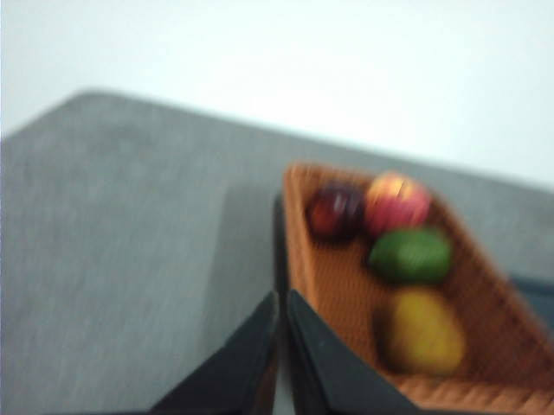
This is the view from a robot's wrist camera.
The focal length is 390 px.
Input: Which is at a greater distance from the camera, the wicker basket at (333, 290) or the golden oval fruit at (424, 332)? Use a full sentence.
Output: Comparing the wicker basket at (333, 290) with the golden oval fruit at (424, 332), the object at greater depth is the wicker basket.
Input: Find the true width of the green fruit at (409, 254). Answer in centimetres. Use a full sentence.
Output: The physical width of the green fruit at (409, 254) comes out to 5.1 centimetres.
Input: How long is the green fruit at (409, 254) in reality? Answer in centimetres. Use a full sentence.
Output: At full length, the green fruit at (409, 254) measures close to 7.7 centimetres.
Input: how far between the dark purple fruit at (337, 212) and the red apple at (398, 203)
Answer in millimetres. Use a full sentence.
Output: From the dark purple fruit at (337, 212) to the red apple at (398, 203) it is 66 millimetres.
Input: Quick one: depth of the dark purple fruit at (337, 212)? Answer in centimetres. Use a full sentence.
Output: The distance from the camera to the dark purple fruit at (337, 212) is 39.4 centimetres.
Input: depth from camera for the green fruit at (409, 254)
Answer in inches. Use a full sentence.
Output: The green fruit at (409, 254) is at a depth of 14.3 inches.
